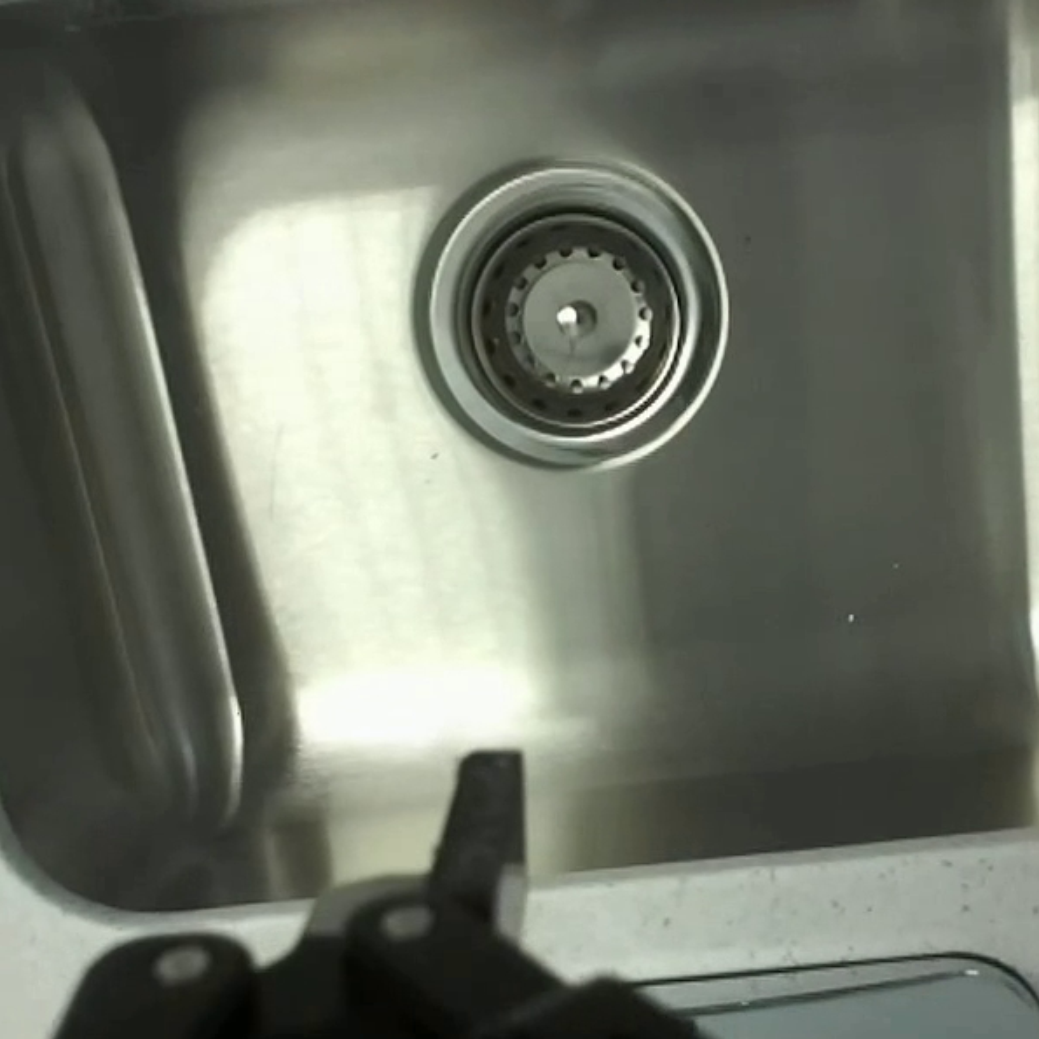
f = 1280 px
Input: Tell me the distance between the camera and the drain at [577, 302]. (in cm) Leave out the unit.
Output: 51.0
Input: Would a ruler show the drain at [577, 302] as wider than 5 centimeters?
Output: Yes.
